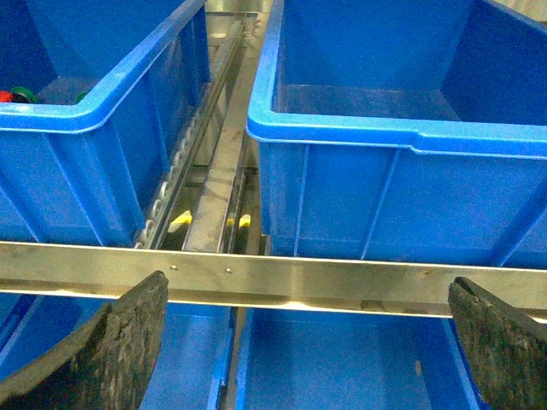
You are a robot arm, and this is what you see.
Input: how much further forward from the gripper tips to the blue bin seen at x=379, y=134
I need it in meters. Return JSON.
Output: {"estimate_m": 0.143}
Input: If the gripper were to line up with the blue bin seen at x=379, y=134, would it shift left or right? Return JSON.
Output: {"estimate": "right"}
